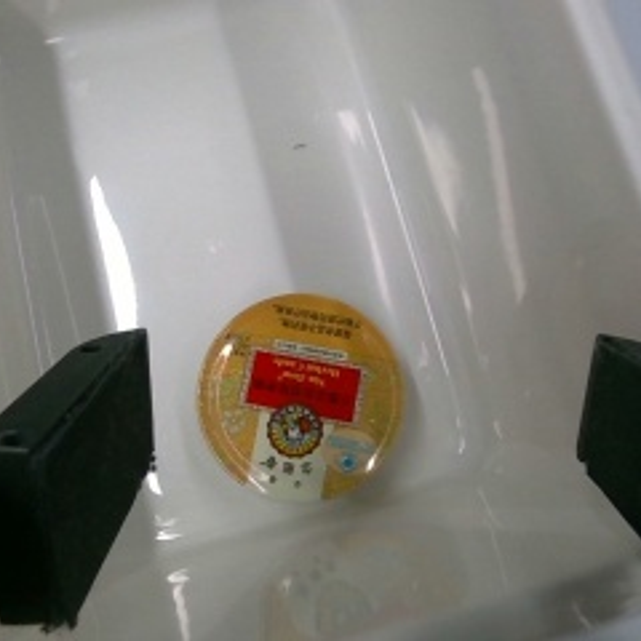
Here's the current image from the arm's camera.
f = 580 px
Q: How much jaw opening does the round tin require (millimetres)?
A: 73
